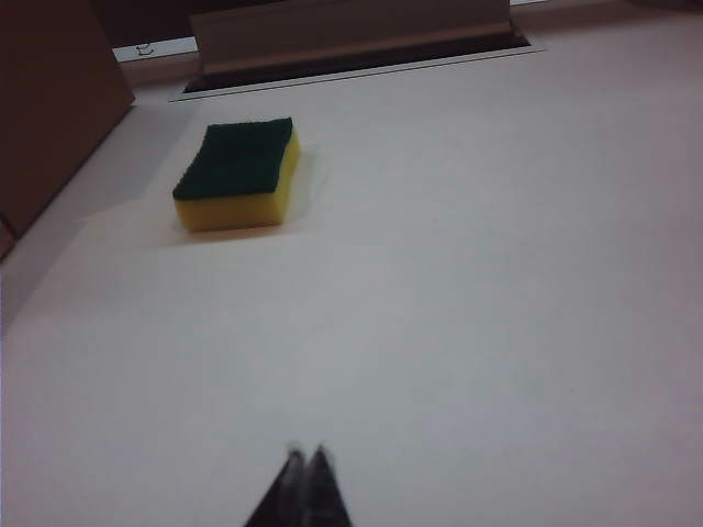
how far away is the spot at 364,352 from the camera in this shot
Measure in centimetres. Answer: 24.9 centimetres or so.
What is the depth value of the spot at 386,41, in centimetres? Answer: About 59.9 centimetres.
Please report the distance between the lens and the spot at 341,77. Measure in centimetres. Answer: About 53.1 centimetres.
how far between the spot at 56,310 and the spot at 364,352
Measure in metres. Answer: Around 0.195 metres, point to point.
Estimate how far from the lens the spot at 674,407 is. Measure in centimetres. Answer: It's 20.6 centimetres away.
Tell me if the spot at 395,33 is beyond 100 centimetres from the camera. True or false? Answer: false
